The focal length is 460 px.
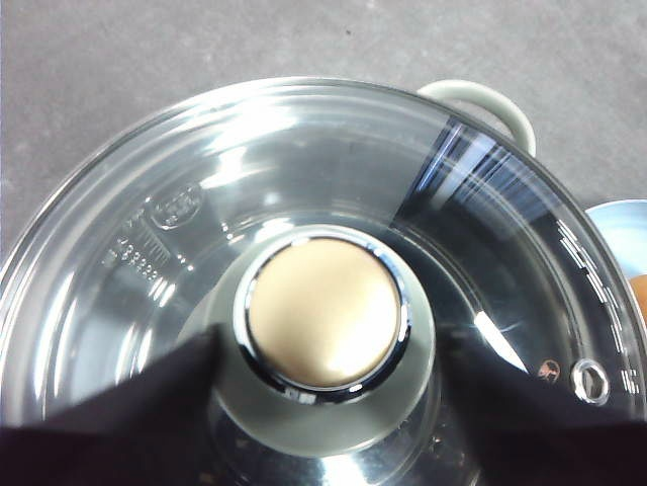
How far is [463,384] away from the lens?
0.362 feet

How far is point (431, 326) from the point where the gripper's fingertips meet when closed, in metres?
0.030

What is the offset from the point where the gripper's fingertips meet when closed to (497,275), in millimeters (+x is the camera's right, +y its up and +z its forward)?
(77, 12, 78)

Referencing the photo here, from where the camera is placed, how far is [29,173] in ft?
1.139

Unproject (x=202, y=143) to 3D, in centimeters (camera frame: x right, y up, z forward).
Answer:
(-5.8, 4.5, 20.8)

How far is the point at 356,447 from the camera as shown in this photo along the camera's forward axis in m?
0.123

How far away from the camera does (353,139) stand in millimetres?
216

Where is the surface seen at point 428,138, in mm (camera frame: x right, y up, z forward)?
(45, 48, 211)

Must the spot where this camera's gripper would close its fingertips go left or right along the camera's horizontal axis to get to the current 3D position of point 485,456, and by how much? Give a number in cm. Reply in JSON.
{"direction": "right", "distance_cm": 3.4}

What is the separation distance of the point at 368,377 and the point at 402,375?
0.017 meters

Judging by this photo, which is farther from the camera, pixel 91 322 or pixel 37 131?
pixel 37 131

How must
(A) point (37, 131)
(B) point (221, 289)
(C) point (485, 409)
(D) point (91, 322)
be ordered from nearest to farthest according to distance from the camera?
(C) point (485, 409)
(B) point (221, 289)
(D) point (91, 322)
(A) point (37, 131)

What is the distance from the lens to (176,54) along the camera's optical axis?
0.387 meters

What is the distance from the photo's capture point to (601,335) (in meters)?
0.181

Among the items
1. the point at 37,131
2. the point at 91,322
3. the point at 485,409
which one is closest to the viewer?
the point at 485,409

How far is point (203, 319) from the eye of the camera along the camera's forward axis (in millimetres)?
140

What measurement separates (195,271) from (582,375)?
0.179 meters

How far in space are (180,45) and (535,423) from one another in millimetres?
402

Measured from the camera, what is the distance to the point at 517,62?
0.403 m

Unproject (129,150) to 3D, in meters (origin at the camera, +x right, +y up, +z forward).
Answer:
(-0.086, 0.040, 0.197)

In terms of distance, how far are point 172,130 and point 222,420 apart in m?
0.130

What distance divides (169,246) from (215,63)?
0.225 meters

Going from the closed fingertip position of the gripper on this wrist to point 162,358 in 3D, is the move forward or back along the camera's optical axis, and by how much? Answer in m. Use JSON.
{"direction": "back", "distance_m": 0.026}

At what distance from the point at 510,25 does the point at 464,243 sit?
29.8cm

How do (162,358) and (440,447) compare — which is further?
(440,447)

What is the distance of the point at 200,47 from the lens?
0.391 m
